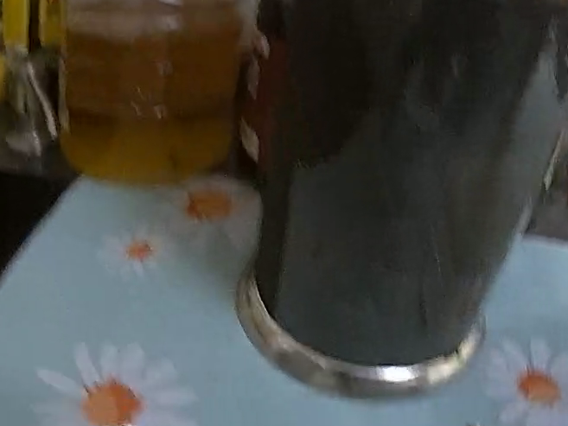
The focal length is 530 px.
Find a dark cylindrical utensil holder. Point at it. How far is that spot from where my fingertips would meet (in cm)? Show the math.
Where the fingertips would meet: pixel (363, 422), depth ≈ 13.1 cm
Dark cylindrical utensil holder: pixel (421, 111), depth ≈ 14.0 cm
Forward = object depth - fingertip depth = 14.0 - 13.1 = 0.9 cm
Right of the fingertips ≈ 1.6 cm
Down from the fingertips ≈ -8.1 cm
Total distance = √(forward² + right² + down²) = √(0.9² + 1.6² + (-8.1)²) = 8.3 cm
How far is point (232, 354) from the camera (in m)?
0.214
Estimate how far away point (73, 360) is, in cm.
19.1
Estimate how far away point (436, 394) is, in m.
0.220
